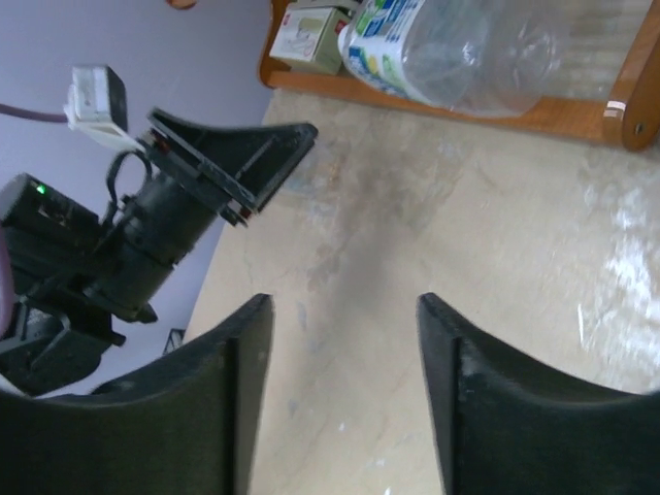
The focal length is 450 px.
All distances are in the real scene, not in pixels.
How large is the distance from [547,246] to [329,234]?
236mm

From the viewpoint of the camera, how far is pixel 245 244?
0.63 m

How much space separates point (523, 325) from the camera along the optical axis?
26.5 centimetres

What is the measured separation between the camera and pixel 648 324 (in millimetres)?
211

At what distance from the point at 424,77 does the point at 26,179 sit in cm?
26.0

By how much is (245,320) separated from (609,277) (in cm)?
20.5

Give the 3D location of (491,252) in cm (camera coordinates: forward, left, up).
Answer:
(29.4, -10.8, -0.3)

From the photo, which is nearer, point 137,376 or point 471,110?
point 137,376

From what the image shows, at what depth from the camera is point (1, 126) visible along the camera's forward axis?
53.8 cm

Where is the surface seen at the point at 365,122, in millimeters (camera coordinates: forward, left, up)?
(439, -35, 123)

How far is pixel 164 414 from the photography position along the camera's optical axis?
6.4 centimetres

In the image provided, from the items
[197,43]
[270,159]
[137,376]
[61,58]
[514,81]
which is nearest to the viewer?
[137,376]

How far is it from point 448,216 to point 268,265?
28.6 cm

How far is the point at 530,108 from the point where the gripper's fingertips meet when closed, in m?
0.18

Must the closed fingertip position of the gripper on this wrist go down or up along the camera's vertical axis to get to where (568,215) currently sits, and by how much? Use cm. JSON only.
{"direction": "up", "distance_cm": 3.7}

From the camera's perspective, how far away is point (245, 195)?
32.6 cm

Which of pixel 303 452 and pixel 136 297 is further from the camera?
pixel 303 452

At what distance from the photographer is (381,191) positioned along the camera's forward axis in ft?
1.32

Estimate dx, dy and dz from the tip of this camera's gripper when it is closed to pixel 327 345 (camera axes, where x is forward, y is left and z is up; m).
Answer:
(0.279, 0.007, -0.077)

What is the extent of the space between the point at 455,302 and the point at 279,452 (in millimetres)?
274

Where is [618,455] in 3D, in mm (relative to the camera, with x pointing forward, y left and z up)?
(45, -30, -22)

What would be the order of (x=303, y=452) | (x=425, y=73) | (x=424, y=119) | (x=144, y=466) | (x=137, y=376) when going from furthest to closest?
1. (x=303, y=452)
2. (x=424, y=119)
3. (x=425, y=73)
4. (x=137, y=376)
5. (x=144, y=466)

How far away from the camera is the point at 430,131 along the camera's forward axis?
1.184 ft

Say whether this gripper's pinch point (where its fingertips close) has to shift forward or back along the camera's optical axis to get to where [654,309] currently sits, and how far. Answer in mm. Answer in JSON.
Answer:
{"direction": "forward", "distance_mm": 60}

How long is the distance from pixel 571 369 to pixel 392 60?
0.21 m

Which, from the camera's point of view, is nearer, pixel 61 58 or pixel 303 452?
pixel 303 452

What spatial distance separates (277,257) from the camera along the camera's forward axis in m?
0.54
